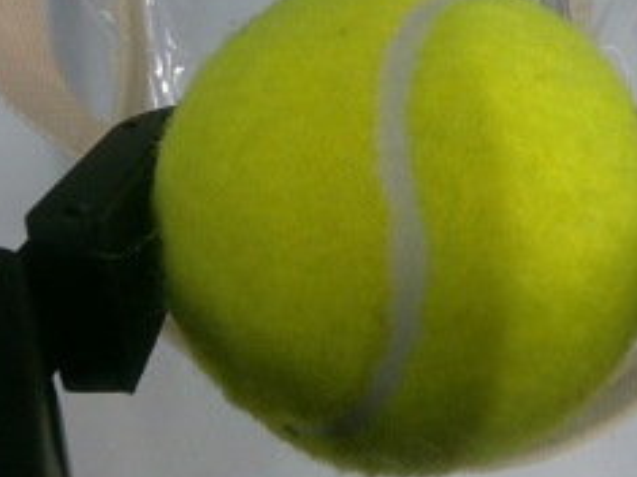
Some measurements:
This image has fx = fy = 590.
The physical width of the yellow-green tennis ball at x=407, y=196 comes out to 65 mm.
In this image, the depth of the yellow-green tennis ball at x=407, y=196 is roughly 62 mm.
